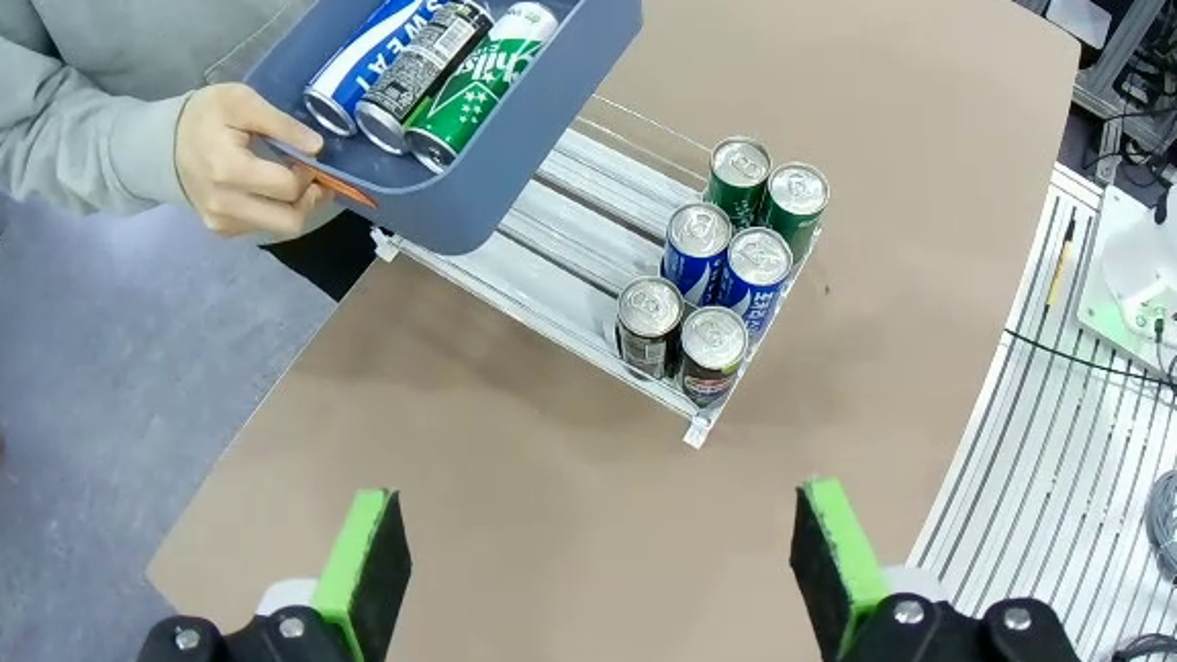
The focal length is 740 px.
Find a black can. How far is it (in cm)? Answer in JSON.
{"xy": [456, 29], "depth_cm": 51.0}
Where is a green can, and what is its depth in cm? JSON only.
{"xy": [446, 121], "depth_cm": 48.7}
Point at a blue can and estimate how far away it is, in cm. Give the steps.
Location: (759, 262)
Edges: (739, 314), (770, 231)
Span in the image = sqrt((770 - 739)^2 + (314 - 231)^2) = 89 px
Physical span: about 7.1 cm
Depth = focal length * physical span / span in the image = 740 * 7.1 / 89 = 59.0 cm
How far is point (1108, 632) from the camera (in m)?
0.641
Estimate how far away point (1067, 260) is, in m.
0.862
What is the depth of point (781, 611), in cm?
57.5
